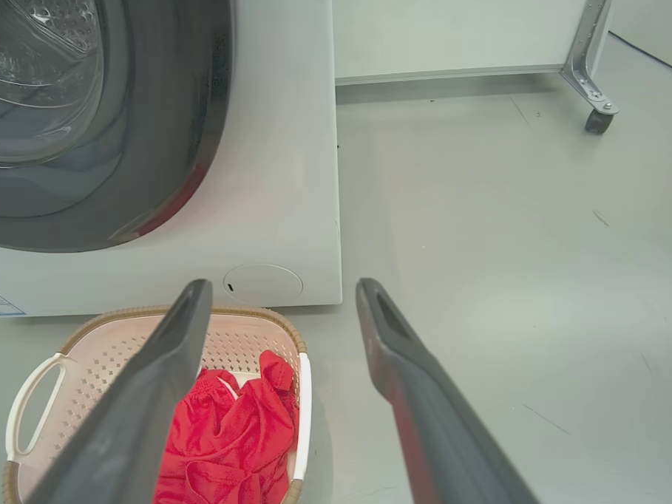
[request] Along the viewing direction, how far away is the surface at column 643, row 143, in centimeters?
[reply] 81.0
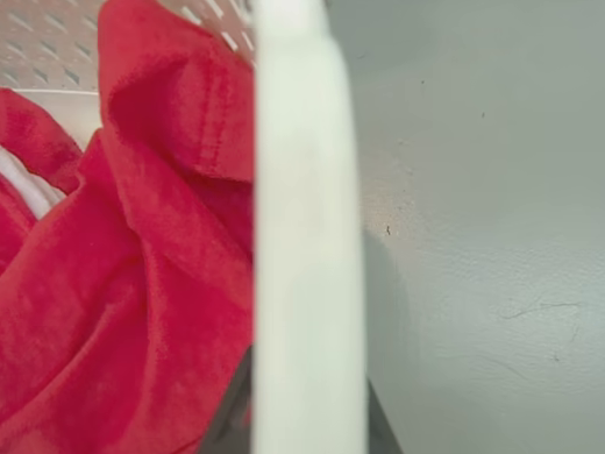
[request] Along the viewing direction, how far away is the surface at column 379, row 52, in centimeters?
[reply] 22.2
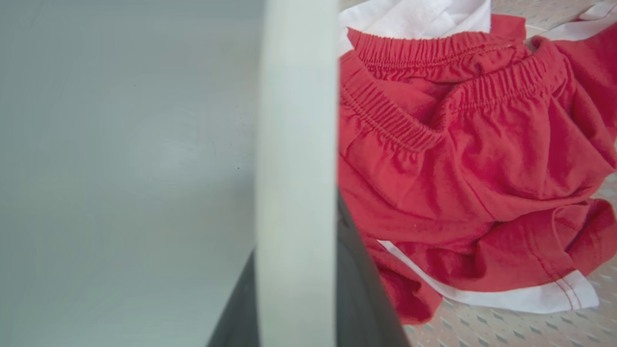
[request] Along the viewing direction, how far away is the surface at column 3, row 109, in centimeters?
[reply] 17.4
